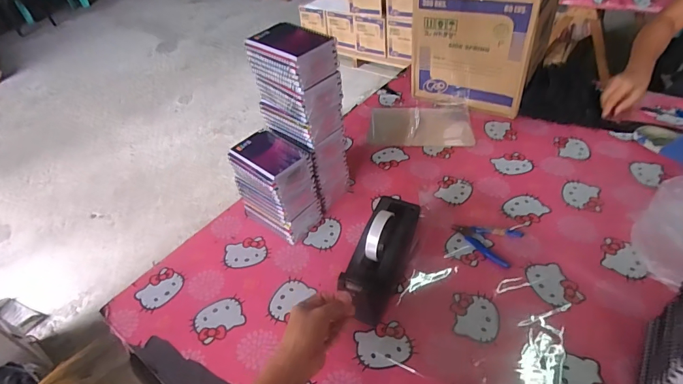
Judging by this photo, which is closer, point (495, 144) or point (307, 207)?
point (307, 207)

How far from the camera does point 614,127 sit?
0.946 metres

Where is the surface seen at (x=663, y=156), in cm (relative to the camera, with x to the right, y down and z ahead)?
(70.0, -7.7, 84.3)

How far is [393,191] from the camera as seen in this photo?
0.846 metres

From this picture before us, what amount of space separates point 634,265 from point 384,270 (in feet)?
1.422

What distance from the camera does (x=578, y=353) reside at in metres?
0.565

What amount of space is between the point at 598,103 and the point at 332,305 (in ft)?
2.803

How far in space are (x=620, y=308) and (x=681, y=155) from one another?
43.6 centimetres

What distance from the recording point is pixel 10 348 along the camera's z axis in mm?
1344

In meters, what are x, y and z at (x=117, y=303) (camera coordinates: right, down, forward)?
(-0.407, 0.203, 0.704)

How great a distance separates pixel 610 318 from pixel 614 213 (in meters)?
0.243

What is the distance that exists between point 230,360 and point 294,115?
0.414m

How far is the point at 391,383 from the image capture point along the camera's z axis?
559 millimetres

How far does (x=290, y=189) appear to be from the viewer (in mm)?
694

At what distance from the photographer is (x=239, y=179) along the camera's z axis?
73.5 centimetres

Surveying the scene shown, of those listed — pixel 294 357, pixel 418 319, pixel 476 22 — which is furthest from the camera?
pixel 476 22

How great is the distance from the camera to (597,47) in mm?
1983

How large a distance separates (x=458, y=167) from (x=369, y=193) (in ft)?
0.715

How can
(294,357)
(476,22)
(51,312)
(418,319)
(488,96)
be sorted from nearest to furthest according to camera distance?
(294,357), (418,319), (476,22), (488,96), (51,312)

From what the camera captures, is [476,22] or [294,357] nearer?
[294,357]

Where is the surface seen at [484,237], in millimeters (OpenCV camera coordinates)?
(269, 85, 727)

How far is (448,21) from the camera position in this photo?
3.142 feet

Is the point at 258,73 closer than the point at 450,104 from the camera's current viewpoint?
Yes
